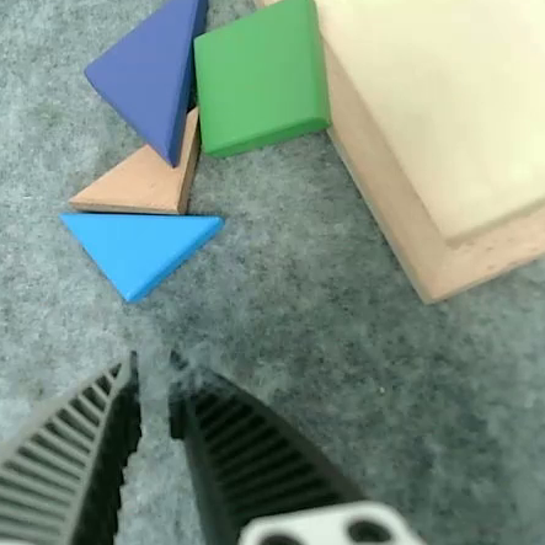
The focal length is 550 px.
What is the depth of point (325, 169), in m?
0.158
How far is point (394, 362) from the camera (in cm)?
14.2
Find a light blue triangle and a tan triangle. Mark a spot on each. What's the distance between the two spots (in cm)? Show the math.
Light blue triangle: at (142, 245), depth ≈ 15.7 cm
Tan triangle: at (147, 186), depth ≈ 16.1 cm
Offset across the image ≈ 1.7 cm
Depth offset = 16.1 − 15.7 = 0.4 cm
Total distance = √(offset across the image² + depth offset²) = √(1.7² + 0.4²) = 1.7 cm
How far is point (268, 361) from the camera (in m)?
0.150
